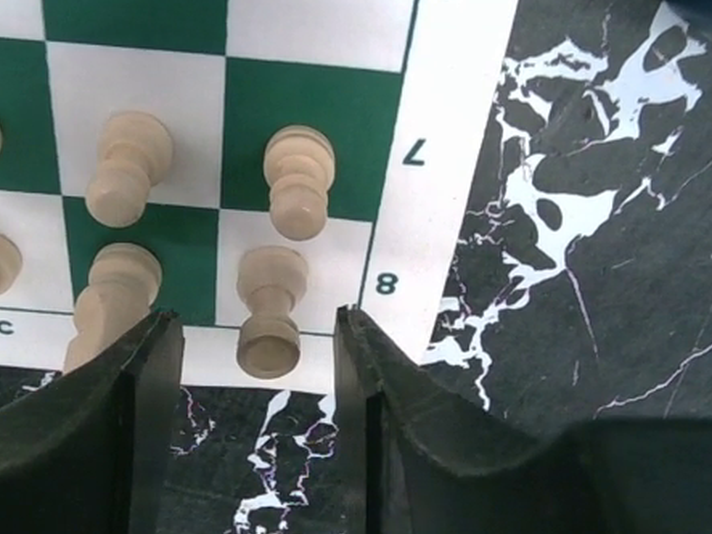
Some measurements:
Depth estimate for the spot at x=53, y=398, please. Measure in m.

0.091

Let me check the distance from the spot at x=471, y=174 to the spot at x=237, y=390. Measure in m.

0.091

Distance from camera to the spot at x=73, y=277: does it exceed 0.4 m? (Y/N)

N

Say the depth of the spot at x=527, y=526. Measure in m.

0.044

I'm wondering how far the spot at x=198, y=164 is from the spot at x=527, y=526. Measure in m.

0.125

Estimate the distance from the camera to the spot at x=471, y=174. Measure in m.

0.160

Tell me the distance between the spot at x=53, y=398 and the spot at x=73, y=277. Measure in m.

0.087

